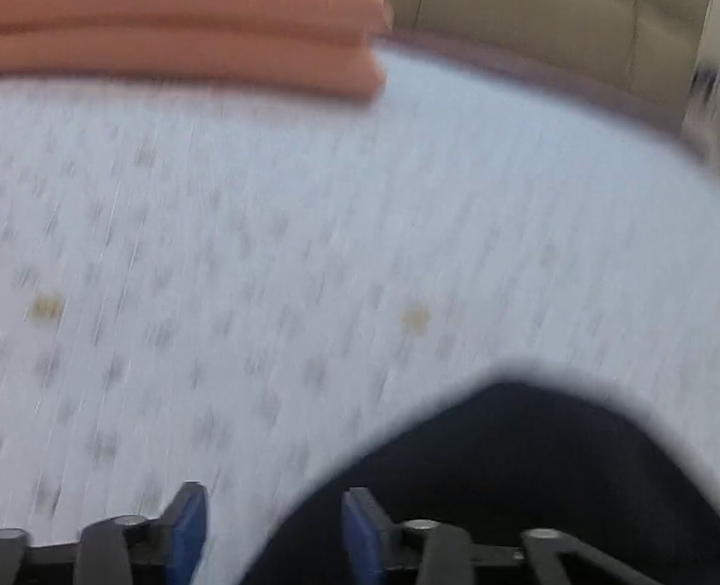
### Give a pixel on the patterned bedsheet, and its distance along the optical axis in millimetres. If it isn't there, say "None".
(129, 252), 333 mm

